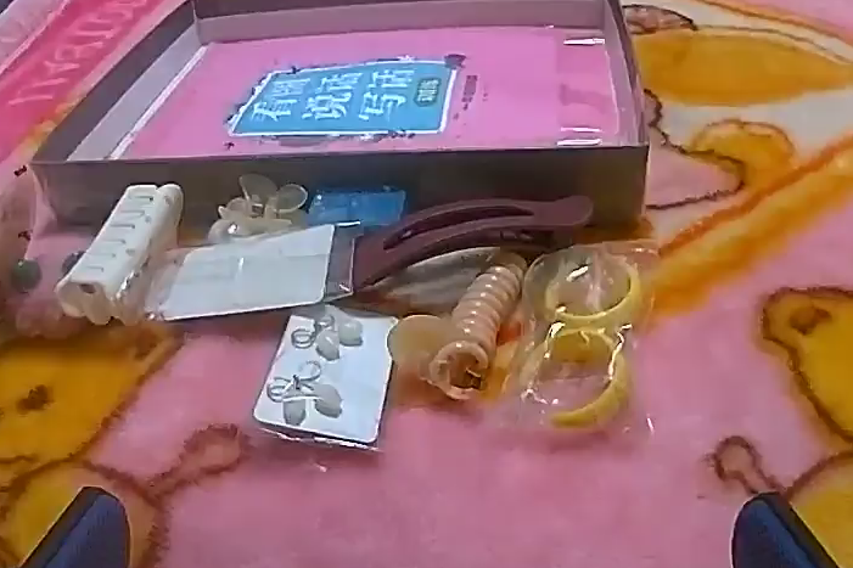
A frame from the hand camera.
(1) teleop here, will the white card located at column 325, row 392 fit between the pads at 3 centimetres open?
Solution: no
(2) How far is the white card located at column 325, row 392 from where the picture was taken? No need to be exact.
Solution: 24 centimetres
